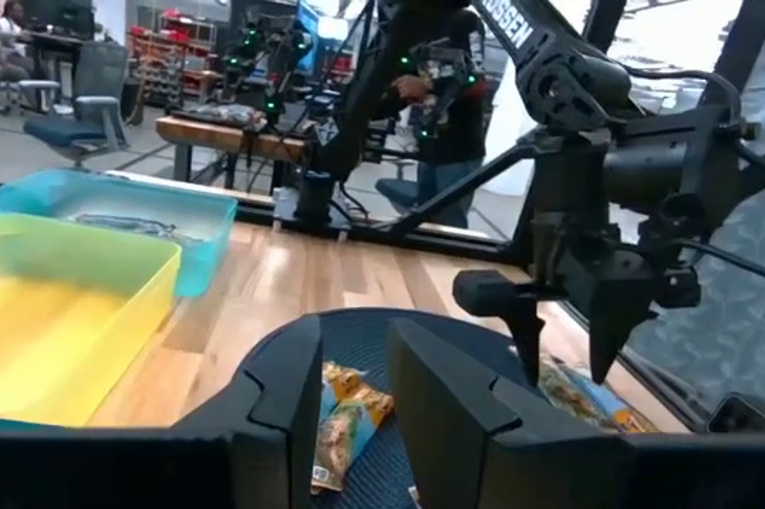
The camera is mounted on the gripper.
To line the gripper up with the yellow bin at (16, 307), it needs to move 30.2 cm to the left.
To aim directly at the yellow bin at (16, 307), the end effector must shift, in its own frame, down.
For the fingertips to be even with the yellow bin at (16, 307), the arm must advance 29.5 cm.
